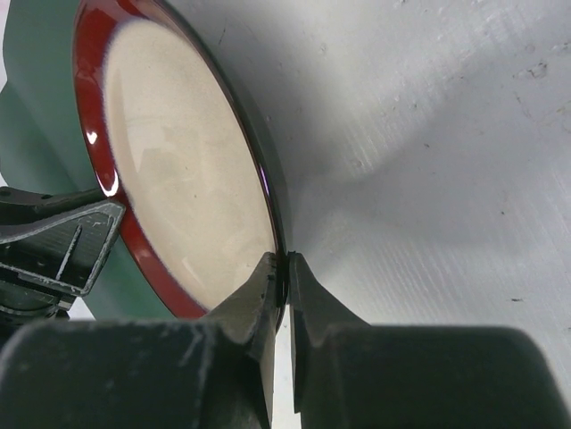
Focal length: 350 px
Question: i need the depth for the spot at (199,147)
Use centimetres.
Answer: 18.4 cm

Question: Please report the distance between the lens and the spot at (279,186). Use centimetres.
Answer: 18.5 cm

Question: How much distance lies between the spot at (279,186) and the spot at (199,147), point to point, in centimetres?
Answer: 4.7 cm

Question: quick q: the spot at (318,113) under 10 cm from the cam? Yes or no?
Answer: No

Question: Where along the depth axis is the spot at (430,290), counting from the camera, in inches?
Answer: 6.2 in

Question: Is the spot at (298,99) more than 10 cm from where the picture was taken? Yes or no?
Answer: Yes

